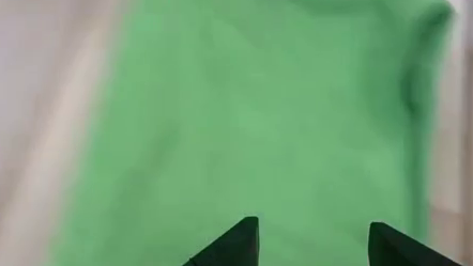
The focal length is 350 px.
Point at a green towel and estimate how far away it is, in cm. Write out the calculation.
Position in the image: (263, 120)
Edges: (99, 111), (425, 199)
Apparent span = sqrt((425 - 99)**2 + (199 - 111)**2) = 338 px
True span ~ 17.7 cm
Depth = focal length * true span / apparent span = 350 * 17.7 / 338 = 18.3 cm
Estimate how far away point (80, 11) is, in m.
0.171
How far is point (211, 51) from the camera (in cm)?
18.5
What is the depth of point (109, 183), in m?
0.156
